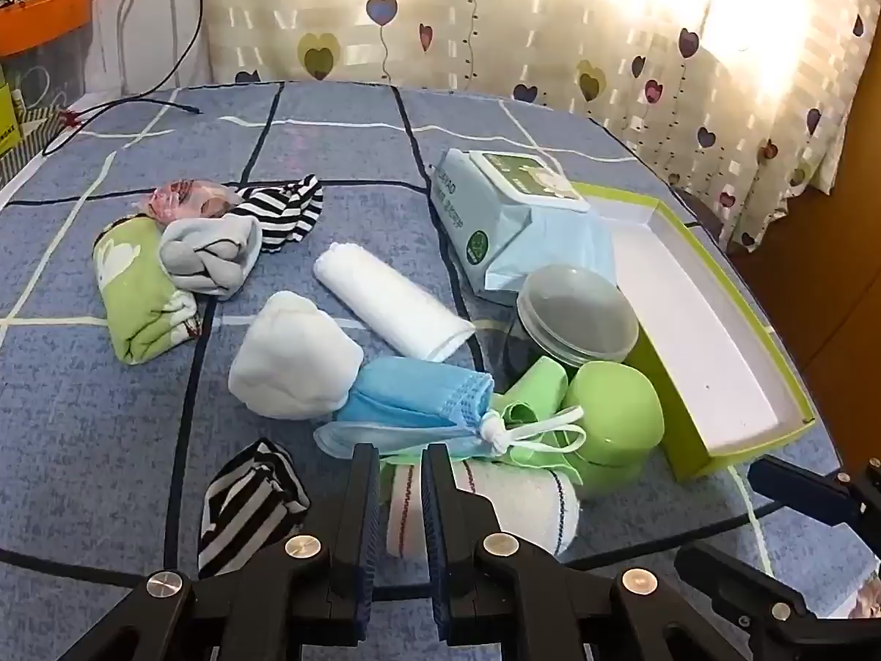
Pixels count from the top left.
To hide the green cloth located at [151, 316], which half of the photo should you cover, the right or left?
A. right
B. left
B
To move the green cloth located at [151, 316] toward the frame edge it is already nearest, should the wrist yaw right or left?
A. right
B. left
A
